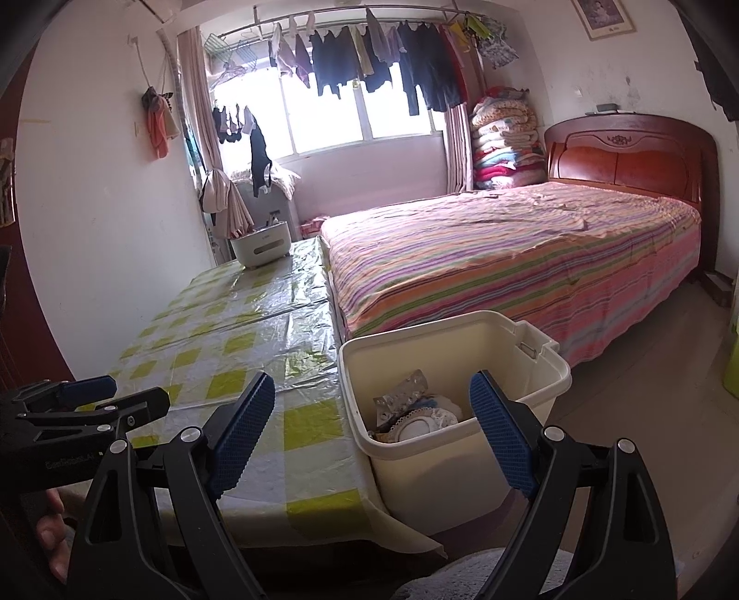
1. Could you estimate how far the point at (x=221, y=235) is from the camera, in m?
1.771
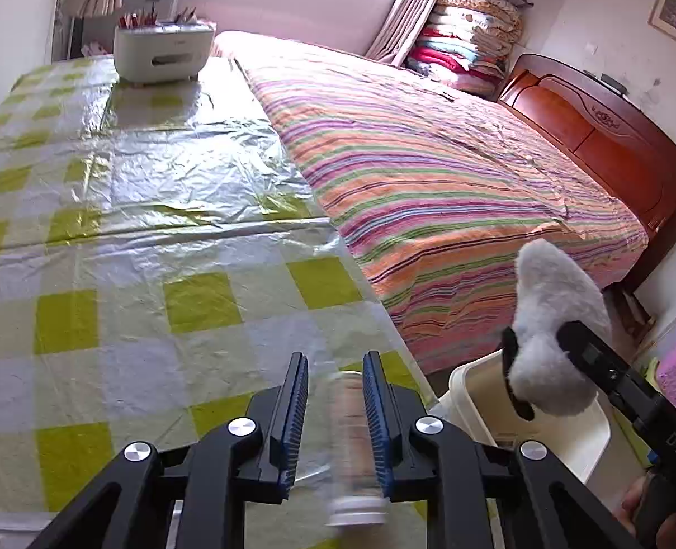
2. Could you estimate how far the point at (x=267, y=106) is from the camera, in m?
0.646
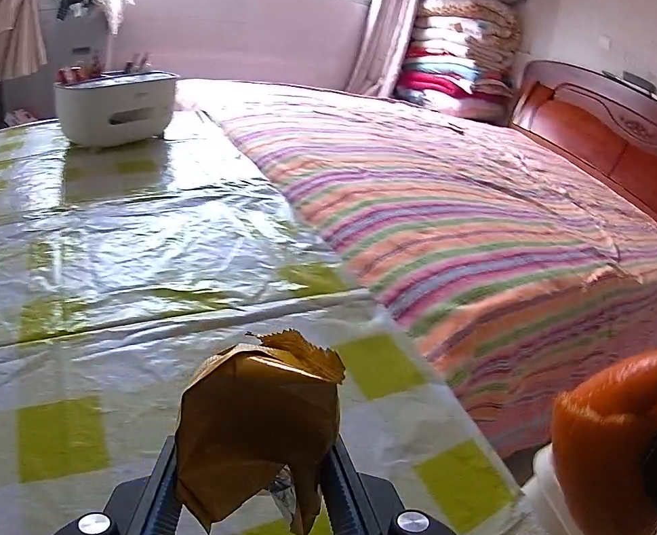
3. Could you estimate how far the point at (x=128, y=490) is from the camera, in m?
0.074
